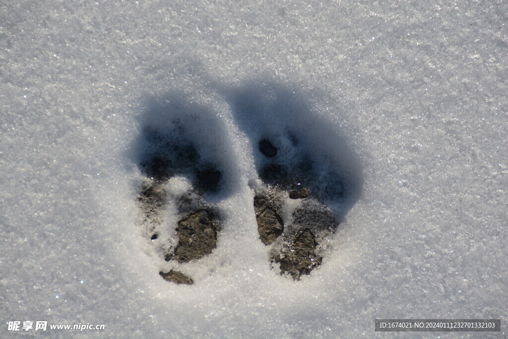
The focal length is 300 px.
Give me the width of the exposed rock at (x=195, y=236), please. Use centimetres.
2.0 cm

